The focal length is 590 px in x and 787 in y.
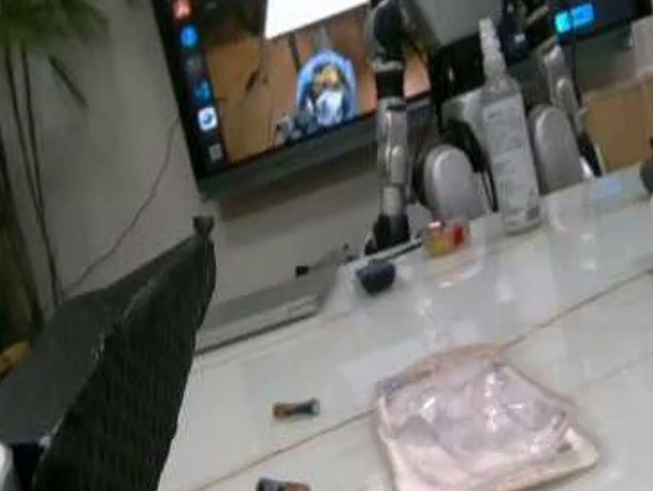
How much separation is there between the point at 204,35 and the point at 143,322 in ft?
8.185

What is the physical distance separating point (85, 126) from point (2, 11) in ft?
1.555

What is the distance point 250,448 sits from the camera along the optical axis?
0.459 m

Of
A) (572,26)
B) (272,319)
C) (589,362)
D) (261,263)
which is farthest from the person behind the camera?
(261,263)

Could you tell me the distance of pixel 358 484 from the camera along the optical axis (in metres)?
0.353

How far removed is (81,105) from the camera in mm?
2684

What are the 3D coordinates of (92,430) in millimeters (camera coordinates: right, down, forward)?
(-30, 18, 81)

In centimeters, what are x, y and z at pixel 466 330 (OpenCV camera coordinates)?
(12.6, 5.6, 50.8)

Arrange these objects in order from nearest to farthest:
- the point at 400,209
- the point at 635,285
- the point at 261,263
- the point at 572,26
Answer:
the point at 635,285, the point at 400,209, the point at 572,26, the point at 261,263

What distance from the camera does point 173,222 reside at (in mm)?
2691

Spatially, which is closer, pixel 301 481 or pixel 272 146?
pixel 301 481

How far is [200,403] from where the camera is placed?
1.955 feet

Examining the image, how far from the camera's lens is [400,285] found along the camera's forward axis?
720 millimetres

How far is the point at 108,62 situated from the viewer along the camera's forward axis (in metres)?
2.645

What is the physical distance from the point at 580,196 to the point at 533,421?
54.3cm

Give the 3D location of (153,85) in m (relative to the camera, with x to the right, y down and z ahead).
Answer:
(-0.734, -0.520, 2.626)

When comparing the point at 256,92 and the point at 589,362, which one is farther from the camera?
the point at 256,92

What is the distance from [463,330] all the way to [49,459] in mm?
467

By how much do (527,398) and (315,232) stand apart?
2258 mm

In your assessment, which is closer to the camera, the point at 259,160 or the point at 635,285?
the point at 635,285

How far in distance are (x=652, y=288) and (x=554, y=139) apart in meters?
0.675

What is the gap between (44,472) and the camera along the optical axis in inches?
2.85

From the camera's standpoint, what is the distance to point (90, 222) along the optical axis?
2.773 meters
